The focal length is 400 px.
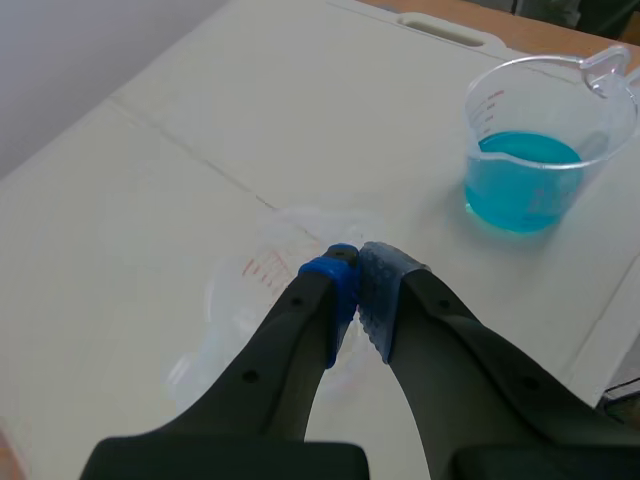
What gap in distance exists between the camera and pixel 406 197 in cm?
32.3

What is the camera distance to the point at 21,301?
13.73 inches

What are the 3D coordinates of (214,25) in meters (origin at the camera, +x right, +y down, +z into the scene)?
(-0.142, -0.291, 0.508)

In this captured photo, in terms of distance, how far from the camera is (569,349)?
0.798 ft

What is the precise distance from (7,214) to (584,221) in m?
0.54

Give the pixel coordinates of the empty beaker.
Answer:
(262,275)

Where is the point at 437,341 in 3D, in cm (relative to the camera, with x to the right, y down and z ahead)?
(2.2, 1.8, 7.6)

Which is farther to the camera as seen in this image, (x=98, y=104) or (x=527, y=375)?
(x=98, y=104)

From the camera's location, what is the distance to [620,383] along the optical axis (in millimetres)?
242

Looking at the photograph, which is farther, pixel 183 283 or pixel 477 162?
pixel 183 283

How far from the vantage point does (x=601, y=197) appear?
0.29 m

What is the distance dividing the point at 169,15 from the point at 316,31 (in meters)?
0.26

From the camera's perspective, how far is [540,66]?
254 mm

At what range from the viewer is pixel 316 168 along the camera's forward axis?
357mm

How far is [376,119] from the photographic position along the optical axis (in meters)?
0.37

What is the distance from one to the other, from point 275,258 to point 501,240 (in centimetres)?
17.3

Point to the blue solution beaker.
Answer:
(525, 150)

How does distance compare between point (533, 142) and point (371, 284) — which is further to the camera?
point (533, 142)

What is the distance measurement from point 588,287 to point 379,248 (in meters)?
0.22
